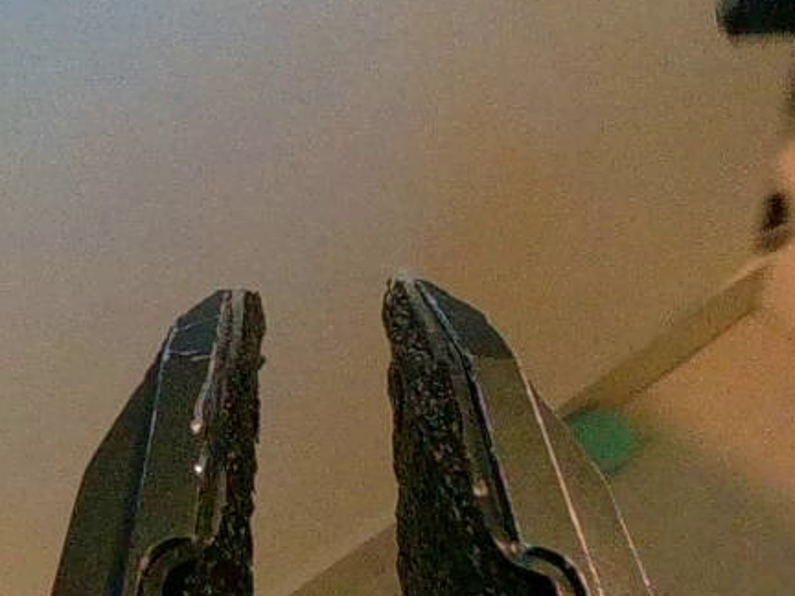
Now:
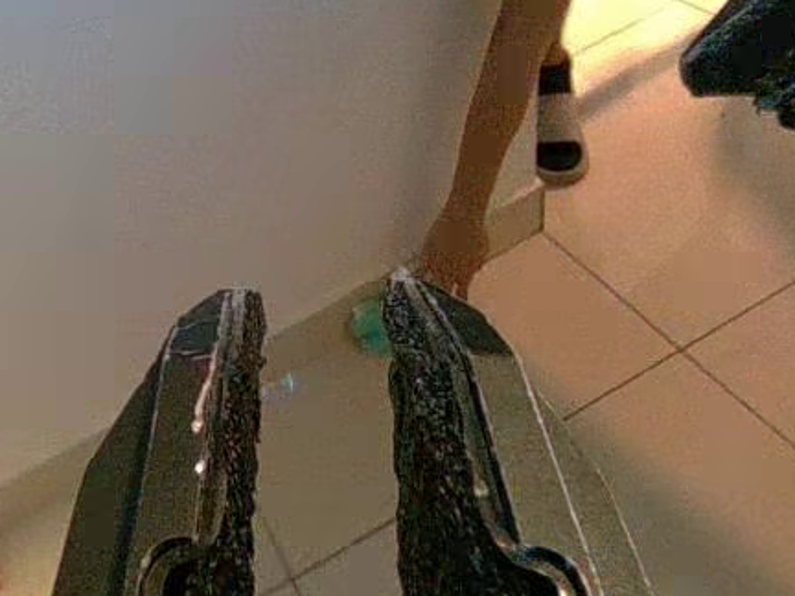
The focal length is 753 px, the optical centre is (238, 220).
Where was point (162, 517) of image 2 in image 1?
on the gripper
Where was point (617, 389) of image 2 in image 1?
out of view
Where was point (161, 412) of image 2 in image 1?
on the gripper
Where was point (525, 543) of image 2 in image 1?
on the gripper
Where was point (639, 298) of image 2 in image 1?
out of view
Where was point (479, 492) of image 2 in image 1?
on the gripper
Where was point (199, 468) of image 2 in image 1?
on the gripper
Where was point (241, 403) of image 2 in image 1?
on the gripper
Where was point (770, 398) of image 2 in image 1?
out of view
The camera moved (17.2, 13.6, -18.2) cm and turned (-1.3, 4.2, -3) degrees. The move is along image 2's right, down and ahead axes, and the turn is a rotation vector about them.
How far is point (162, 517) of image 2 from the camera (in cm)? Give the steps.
In image 1: it moves with the camera, so can't triangulate
Depth by eye ≈ 6.8 cm
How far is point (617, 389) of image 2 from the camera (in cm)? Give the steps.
In image 1: out of view, so can't triangulate
Depth by eye ≈ 88.6 cm
